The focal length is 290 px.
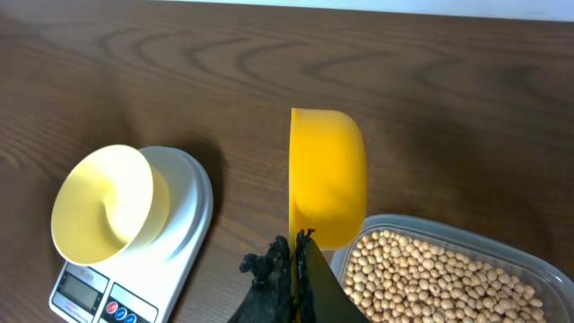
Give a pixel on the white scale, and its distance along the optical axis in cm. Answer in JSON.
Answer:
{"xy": [187, 223], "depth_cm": 30.2}

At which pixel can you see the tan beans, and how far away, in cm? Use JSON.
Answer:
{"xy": [430, 274], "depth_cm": 22.2}

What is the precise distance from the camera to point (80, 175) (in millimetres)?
307

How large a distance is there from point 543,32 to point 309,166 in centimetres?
37.7

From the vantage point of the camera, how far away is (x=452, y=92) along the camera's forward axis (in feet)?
1.05

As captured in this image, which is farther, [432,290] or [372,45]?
[372,45]

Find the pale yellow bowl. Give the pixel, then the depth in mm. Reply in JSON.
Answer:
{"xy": [108, 206], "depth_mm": 329}

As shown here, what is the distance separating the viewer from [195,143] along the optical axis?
15.07 inches

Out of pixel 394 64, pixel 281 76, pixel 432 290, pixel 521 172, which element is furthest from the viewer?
pixel 281 76

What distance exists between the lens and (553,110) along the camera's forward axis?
28.9cm

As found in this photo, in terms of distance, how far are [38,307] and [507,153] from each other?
1.826 ft

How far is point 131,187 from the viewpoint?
324mm

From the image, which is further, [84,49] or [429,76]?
[84,49]

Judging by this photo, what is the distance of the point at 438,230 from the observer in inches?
8.55

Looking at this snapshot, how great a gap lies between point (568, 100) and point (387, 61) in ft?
0.60

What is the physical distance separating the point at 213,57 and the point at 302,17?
5.63 inches

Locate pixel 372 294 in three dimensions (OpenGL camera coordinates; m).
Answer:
(0.069, -0.105, -0.225)

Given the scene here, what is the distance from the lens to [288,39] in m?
0.41

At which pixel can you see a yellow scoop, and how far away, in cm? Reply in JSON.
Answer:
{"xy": [327, 175], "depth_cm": 11.1}

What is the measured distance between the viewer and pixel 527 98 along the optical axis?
299mm

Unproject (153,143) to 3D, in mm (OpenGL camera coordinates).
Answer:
(-180, 23, -400)
